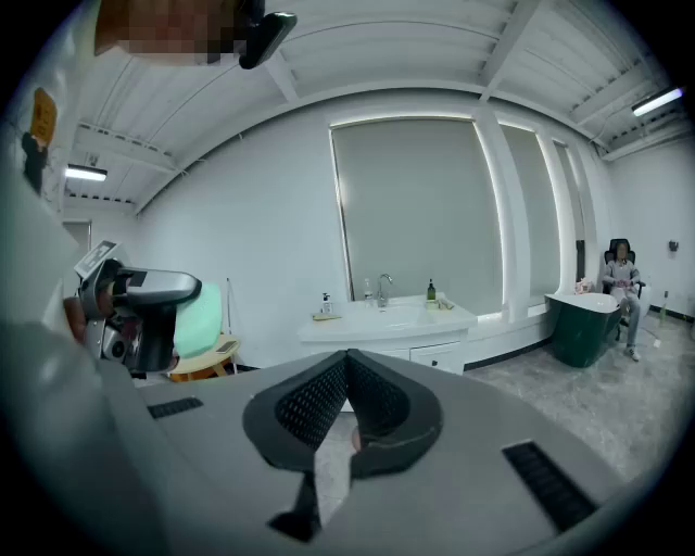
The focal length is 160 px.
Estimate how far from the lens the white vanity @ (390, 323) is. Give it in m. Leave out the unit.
0.92
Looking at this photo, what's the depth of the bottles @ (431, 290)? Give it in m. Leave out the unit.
1.15
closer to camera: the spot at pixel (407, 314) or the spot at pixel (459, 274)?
spot at pixel (407, 314)
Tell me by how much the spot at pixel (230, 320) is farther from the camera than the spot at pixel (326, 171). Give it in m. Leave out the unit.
0.32
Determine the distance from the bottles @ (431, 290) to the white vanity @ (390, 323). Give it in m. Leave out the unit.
0.47
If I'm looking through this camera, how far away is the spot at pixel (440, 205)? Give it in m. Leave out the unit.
1.30
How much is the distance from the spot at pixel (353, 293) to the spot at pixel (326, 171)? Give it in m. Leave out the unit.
1.13
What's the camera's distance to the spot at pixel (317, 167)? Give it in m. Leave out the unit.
1.27
